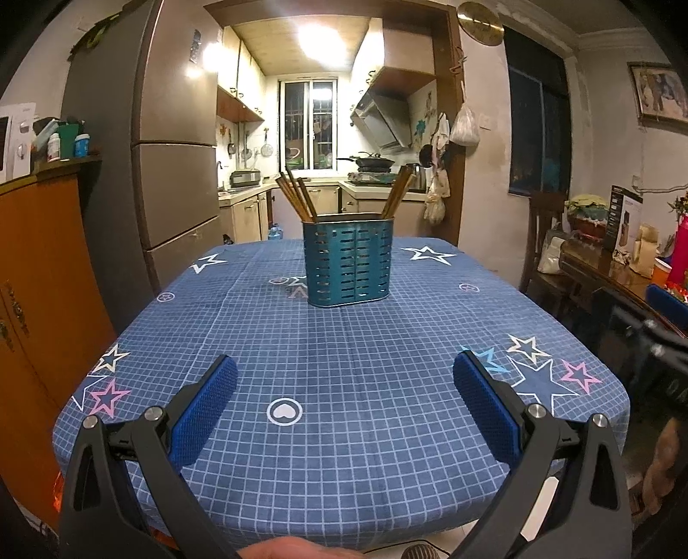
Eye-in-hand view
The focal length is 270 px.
Is pixel (429, 303) at a shallower depth than pixel (161, 435)? Answer yes or no.
=> No
Along the viewing direction, how far away is pixel (325, 117)? Report lengths in inches. Answer in a sentence.
=> The z-distance from the camera to pixel (325, 117) is 119.8 in.
camera to pixel (182, 158) distance pls
Report lengths in inches. Answer in a sentence.
=> The camera sees pixel (182, 158) at a depth of 30.4 in.
What's the distance to pixel (369, 66) from the camera position? Report lengths in inches. Answer in a sentence.
=> Relative to the camera, pixel (369, 66) sits at a depth of 60.8 in.
